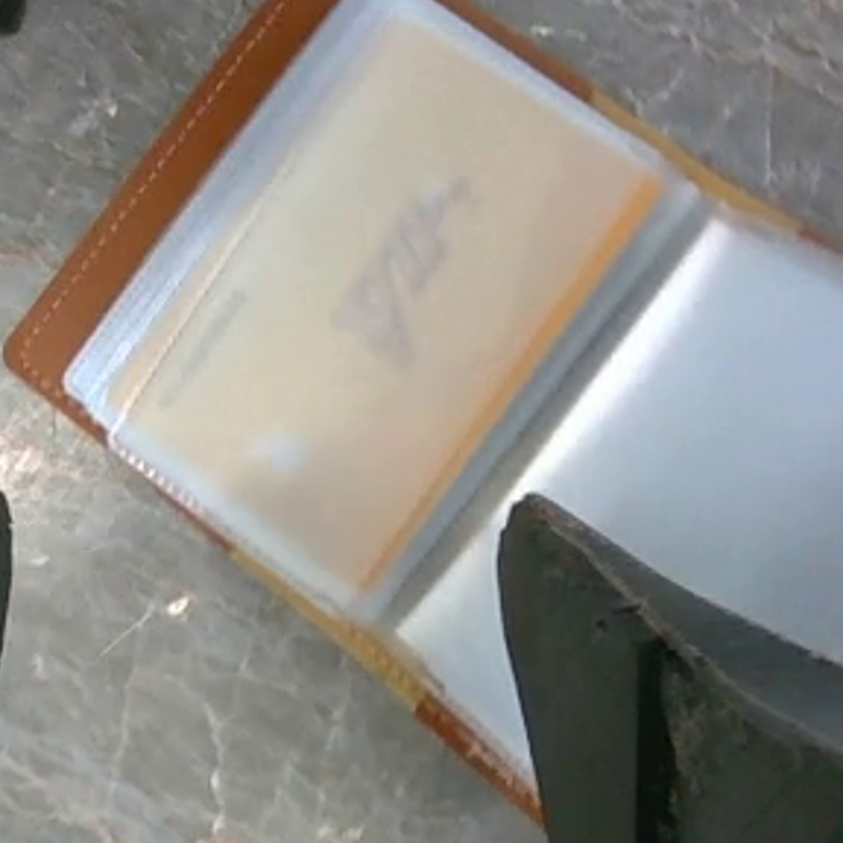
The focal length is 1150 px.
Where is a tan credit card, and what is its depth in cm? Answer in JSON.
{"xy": [352, 332], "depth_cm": 19.7}
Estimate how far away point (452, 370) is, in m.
0.194
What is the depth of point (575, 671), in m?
0.115
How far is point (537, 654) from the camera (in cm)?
13.0
